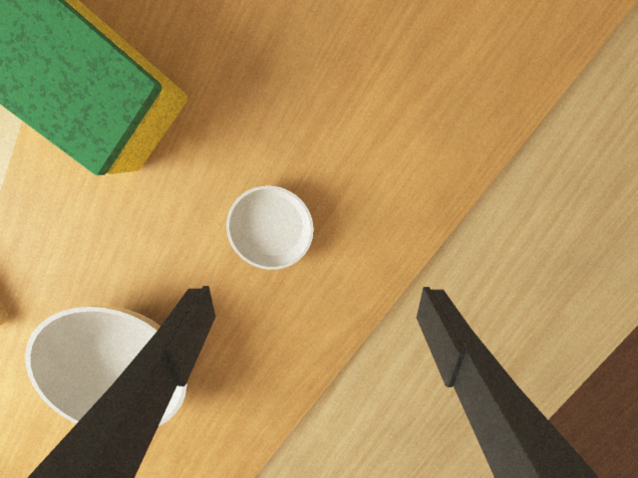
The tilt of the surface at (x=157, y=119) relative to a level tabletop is 90°.
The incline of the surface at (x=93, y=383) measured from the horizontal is 40°.
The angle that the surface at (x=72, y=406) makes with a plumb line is 26°.
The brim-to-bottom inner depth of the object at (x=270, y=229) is 0.008 m.
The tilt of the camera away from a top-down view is 17°.
